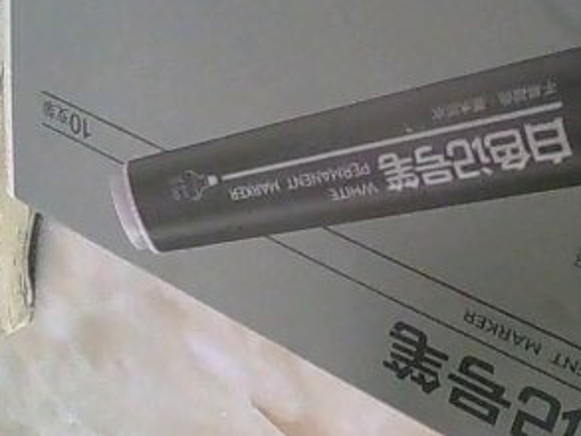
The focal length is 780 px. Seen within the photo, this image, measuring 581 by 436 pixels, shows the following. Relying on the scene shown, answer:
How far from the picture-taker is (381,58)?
0.086 meters

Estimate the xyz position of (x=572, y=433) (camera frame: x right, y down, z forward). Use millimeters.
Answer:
(33, 25, 88)

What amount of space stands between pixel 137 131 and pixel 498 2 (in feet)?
0.186

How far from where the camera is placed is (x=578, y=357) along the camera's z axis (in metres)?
0.084

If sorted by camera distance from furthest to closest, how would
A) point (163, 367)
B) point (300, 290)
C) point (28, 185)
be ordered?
point (163, 367), point (28, 185), point (300, 290)

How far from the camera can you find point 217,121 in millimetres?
104

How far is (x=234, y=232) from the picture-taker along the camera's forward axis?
0.109 meters

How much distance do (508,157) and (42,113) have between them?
0.075 meters

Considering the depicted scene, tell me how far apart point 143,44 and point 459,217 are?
0.049 meters

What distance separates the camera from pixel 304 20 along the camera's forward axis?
9.1 cm

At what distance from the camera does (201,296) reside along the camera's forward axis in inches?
4.61

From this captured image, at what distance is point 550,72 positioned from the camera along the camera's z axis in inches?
2.92

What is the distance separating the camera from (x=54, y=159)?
0.416 feet

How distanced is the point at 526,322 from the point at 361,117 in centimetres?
3.0

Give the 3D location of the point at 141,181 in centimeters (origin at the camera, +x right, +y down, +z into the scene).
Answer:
(-2.1, -0.5, 11.6)

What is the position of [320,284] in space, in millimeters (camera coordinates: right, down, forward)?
(4, 9, 104)

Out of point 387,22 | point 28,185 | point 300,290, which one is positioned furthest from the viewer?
point 28,185

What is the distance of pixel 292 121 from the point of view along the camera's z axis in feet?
0.316

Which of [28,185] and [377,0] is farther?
[28,185]

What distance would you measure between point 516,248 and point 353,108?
25 millimetres

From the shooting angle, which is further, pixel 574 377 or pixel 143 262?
pixel 143 262

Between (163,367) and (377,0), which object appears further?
(163,367)

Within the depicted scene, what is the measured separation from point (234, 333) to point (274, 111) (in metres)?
0.076
